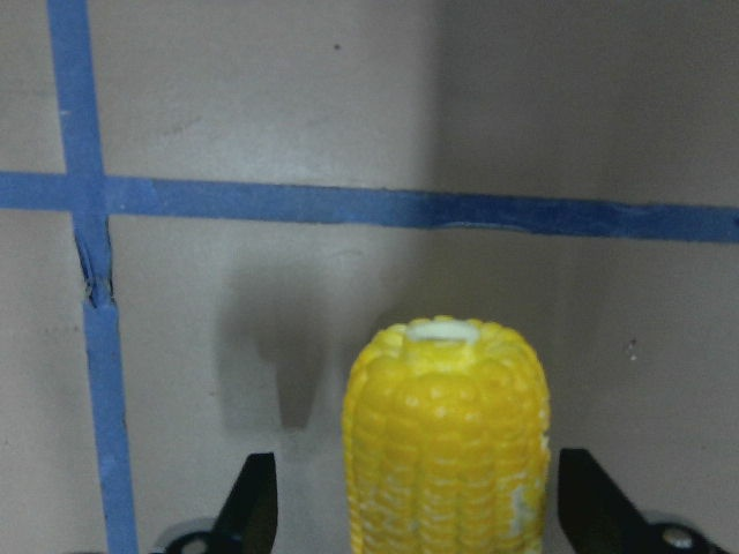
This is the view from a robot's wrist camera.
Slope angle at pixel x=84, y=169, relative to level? approx. 0 degrees
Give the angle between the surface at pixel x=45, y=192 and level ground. approx. 0 degrees
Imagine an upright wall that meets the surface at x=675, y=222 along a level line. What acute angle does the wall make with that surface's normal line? approx. 0 degrees
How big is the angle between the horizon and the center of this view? approx. 73 degrees
